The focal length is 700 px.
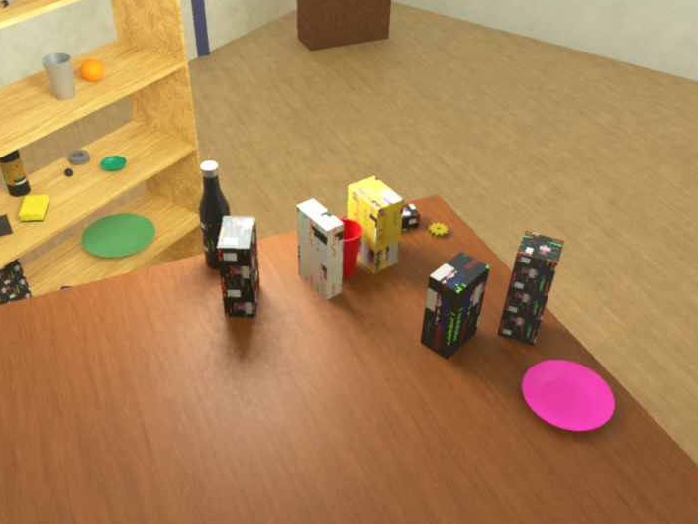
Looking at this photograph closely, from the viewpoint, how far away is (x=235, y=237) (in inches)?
49.34

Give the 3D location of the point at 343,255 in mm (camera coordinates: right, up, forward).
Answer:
(-12, 14, 1389)

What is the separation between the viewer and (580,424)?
1155 mm

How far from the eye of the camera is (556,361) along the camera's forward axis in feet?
4.125

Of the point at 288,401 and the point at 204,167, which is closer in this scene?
the point at 288,401

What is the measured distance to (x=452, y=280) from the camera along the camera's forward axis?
3.894 ft

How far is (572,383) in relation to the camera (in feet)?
4.043

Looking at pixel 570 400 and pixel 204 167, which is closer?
pixel 570 400

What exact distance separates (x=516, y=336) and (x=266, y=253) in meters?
0.541

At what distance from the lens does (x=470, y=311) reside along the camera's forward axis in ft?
4.097

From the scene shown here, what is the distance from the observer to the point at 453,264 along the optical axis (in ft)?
3.999

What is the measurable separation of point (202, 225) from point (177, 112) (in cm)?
98.8

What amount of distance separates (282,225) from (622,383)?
4.734ft

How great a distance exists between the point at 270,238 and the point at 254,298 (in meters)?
0.239

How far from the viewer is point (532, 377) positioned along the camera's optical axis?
4.031ft

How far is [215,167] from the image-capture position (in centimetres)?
131.2

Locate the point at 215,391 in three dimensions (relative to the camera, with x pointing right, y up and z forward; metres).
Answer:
(-0.229, -0.222, 1.200)

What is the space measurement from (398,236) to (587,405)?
19.05 inches

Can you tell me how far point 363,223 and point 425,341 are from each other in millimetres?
274

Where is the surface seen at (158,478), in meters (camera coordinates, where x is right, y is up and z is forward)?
(-0.290, -0.331, 1.067)
